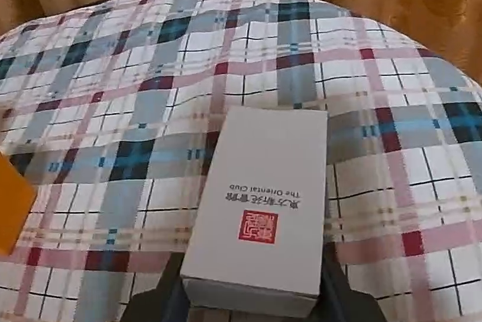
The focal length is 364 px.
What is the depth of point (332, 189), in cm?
14.2
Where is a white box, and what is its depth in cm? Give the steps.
Position in the image: (261, 211)
Edges: (199, 206), (323, 214)
Size in pixels = sqrt((323 - 199)^2 + (214 - 206)^2) = 124 px
Actual size ≈ 3.9 cm
Depth = focal length * actual size / size in pixels = 364 * 3.9 / 124 = 11.4 cm
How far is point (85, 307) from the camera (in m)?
0.128
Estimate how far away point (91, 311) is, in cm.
12.7
